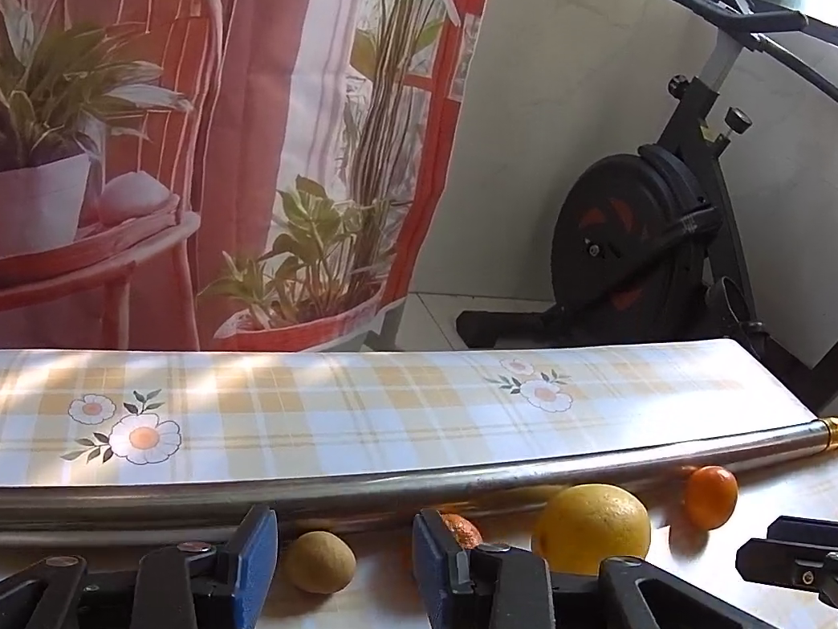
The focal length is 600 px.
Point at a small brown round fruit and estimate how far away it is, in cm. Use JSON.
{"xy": [319, 562], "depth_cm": 23.6}
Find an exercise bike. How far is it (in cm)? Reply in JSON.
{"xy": [648, 261], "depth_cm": 107.0}
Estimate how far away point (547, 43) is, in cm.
116.9
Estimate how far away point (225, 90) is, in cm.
55.7
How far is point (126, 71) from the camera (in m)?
0.456
